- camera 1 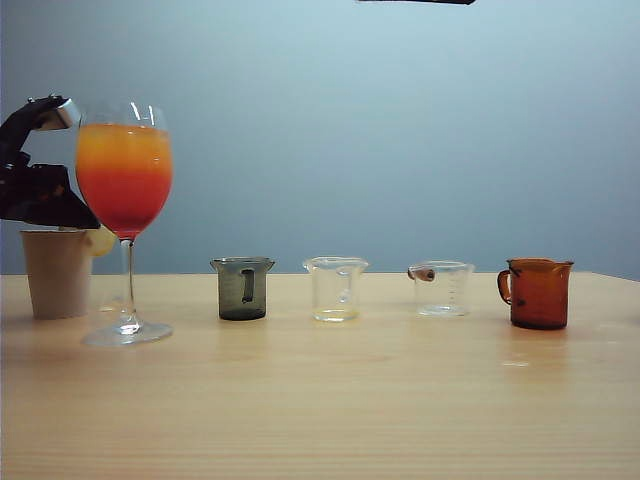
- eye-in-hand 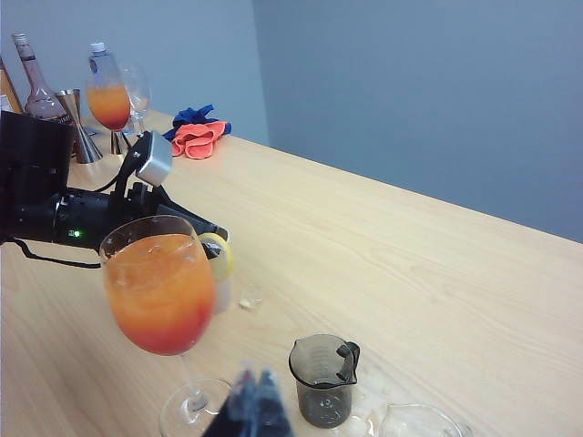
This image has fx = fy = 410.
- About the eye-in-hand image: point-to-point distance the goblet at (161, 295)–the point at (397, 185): 1.85 metres
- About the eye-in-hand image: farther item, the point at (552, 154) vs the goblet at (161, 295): The point at (552, 154)
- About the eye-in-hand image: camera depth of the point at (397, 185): 2.02 metres
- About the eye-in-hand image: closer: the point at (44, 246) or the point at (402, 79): The point at (44, 246)
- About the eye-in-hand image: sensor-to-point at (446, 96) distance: 1.63 metres
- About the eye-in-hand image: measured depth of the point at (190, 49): 1.97 metres
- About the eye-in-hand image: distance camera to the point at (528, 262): 0.55 metres
